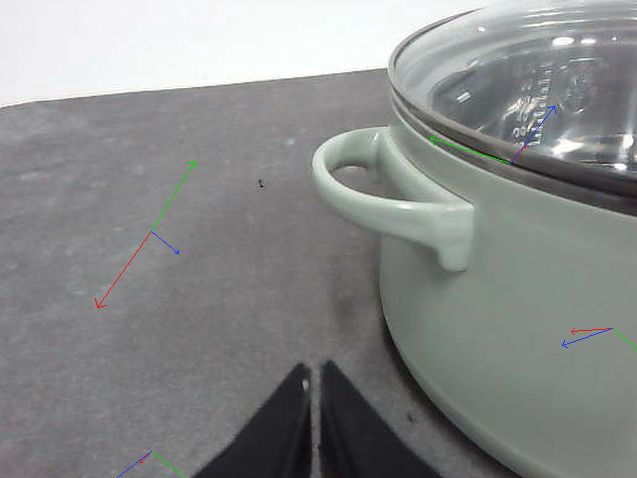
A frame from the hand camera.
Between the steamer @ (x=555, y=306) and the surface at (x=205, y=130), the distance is 0.48 m.
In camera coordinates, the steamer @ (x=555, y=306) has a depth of 0.16 m.
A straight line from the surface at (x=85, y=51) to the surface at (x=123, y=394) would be 0.52 m long.
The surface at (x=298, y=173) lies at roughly 0.48 m from the camera.
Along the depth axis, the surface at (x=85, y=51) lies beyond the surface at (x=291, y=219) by 0.25 m.
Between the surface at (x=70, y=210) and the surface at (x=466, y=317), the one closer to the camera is the surface at (x=466, y=317).
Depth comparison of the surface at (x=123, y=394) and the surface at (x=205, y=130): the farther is the surface at (x=205, y=130).
